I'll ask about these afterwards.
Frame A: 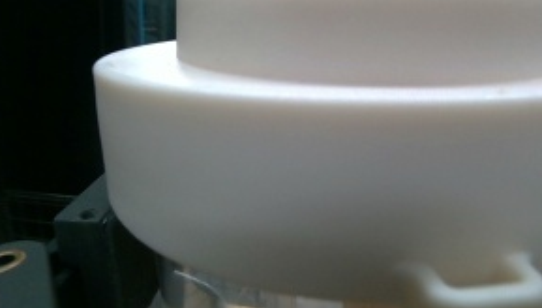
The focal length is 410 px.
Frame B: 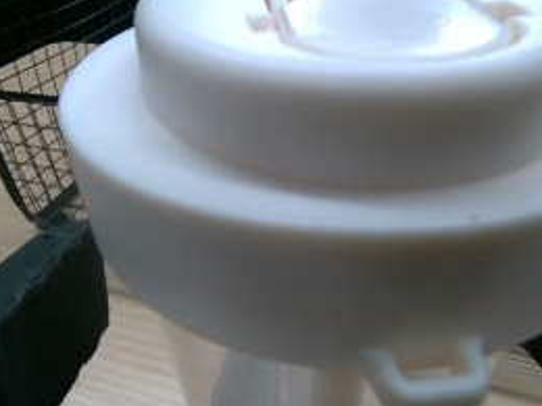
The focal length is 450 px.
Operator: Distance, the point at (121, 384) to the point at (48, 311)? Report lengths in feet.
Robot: 0.5 ft
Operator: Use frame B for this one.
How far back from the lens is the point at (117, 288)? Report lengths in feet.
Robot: 0.8 ft
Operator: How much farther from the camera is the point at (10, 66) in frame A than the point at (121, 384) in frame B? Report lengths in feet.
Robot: 3.4 ft
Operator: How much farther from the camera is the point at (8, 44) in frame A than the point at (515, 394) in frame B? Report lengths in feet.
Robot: 3.4 ft
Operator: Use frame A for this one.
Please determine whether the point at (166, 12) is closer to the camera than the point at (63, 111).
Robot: no
